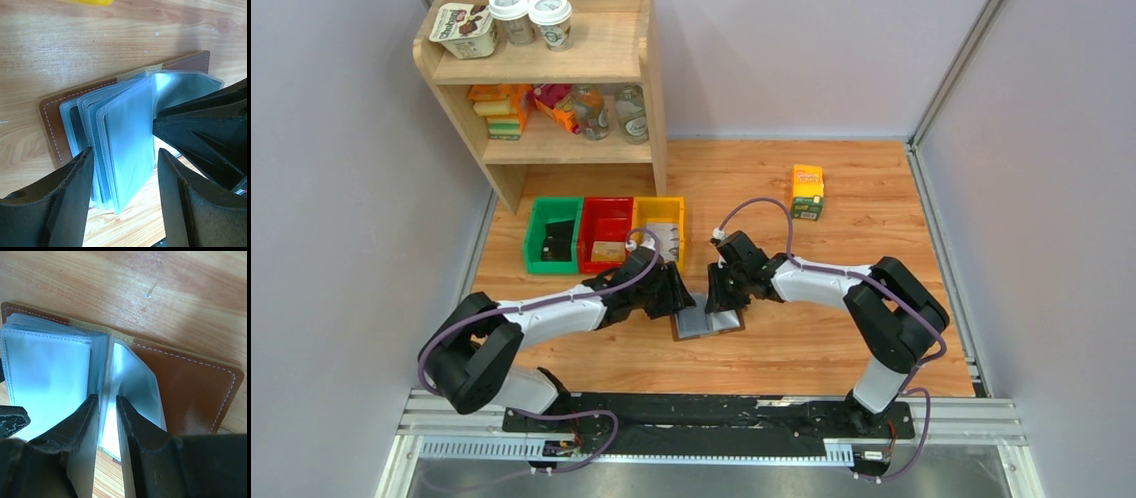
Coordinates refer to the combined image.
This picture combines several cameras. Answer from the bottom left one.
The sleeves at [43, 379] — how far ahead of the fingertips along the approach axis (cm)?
0.7
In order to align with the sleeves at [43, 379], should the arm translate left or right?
left
